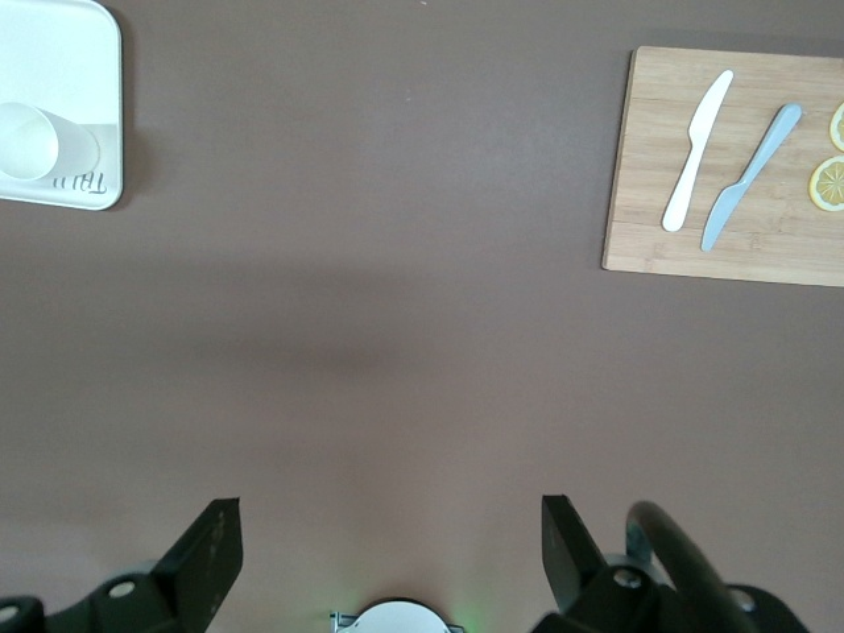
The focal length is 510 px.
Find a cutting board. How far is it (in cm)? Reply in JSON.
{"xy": [778, 238], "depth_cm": 57.4}
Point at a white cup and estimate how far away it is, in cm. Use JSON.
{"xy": [42, 145], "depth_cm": 57.7}
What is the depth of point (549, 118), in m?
0.562
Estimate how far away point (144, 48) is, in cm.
55.4
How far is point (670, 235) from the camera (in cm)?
57.4
